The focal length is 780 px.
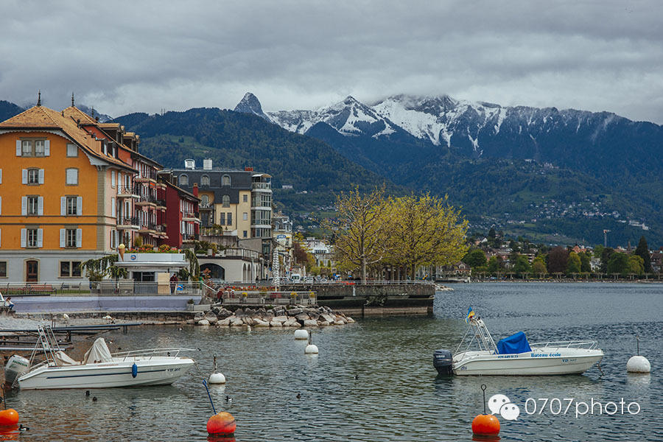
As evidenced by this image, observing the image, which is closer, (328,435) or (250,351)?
(328,435)

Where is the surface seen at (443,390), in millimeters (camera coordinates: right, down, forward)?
(6003, 9094, 41906)

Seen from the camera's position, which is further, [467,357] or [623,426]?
[467,357]

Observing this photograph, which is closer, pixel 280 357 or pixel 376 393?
pixel 376 393

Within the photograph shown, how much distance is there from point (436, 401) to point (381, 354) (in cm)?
1737

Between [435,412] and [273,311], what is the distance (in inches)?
1761

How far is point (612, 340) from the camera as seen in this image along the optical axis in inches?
2731

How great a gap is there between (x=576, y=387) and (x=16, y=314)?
4881cm

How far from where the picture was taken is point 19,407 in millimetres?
36469

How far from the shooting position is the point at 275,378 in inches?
1789

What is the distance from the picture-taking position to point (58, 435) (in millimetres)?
31688

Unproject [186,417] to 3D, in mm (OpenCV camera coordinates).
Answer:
(-6577, 8875, 35219)

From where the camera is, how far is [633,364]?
4775 centimetres

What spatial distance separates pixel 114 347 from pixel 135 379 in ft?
51.2

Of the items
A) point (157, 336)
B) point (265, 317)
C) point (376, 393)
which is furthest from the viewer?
point (265, 317)

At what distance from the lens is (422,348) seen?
60.8m

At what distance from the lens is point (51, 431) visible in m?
32.2

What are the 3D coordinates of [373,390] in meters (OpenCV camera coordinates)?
(2.24, 9.13, 41.88)

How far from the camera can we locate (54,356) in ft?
133

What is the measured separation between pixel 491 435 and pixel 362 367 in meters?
19.1

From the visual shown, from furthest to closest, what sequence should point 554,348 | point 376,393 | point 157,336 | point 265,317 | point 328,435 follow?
point 265,317
point 157,336
point 554,348
point 376,393
point 328,435

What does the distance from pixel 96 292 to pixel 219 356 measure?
101 feet

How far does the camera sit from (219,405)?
37.6 meters
